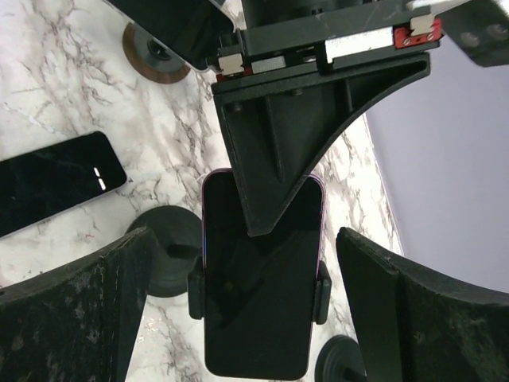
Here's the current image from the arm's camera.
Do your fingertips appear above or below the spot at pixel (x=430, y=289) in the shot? The fingertips appear above the spot at pixel (x=430, y=289) in the shot.
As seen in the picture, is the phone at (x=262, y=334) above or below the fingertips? In the picture, the phone at (x=262, y=334) is below the fingertips.
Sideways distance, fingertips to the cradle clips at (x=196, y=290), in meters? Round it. It's 0.03 m left.
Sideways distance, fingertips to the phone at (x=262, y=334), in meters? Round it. It's 0.01 m right.
